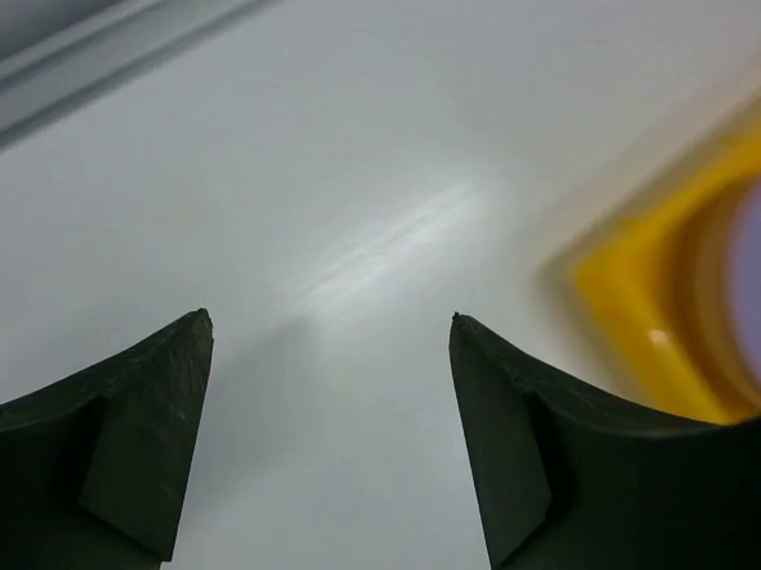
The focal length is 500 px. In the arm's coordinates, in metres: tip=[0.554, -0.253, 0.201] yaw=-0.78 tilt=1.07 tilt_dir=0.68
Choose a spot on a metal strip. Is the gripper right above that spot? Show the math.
Metal strip: at (96, 59)
Where the gripper would land: (289, 342)
Error right in the picture: about -0.126 m
Error up in the picture: about 0.177 m
Picture right, in the arm's axes = (cos(yaw), sin(yaw)) = (cos(-0.78), sin(-0.78)) = (0.711, -0.703)
Picture up, in the arm's axes = (-sin(yaw), cos(yaw)) = (0.703, 0.711)
Move = error right * picture right + error up * picture up = -0.126 * (0.711, -0.703) + 0.177 * (0.703, 0.711) = (0.035, 0.214) m
Target = tip + move = (0.554, -0.253) + (0.035, 0.214) = (0.589, -0.039) m
Length of the move = sqrt(0.035^2 + 0.214^2) = 0.217 m
Lined up (within 0.02 m)? 0.217 >= 0.02, so no
